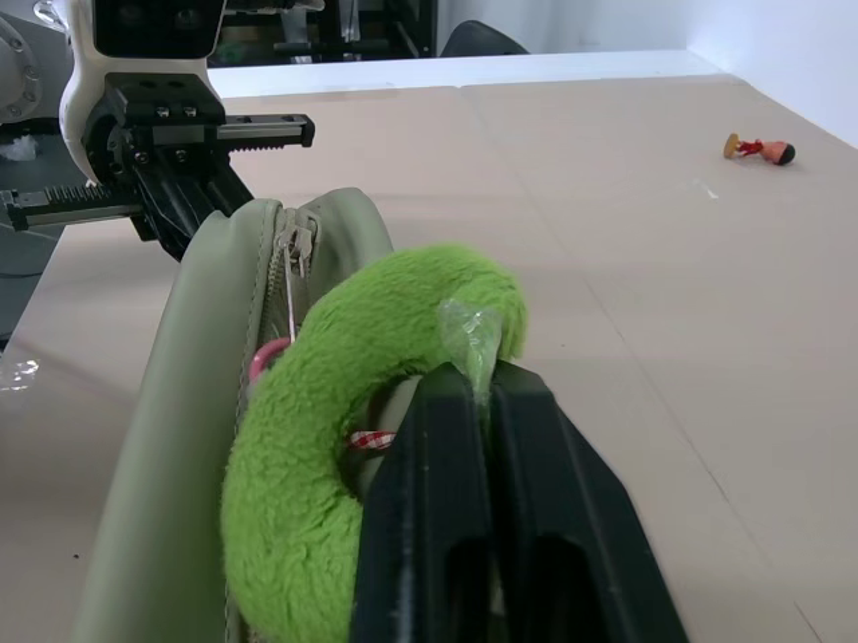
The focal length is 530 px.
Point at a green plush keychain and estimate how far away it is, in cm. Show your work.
Location: (290, 519)
Opposite edges: (241, 611), (460, 248)
Apparent span = sqrt((460 - 241)^2 + (611 - 248)^2) = 424 px
Physical span ≈ 7.3 cm
Depth = focal length * physical span / apparent span = 530 * 7.3 / 424 = 9.1 cm
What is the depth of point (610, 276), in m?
0.381
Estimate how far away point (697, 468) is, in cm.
27.0
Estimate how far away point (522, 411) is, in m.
0.076
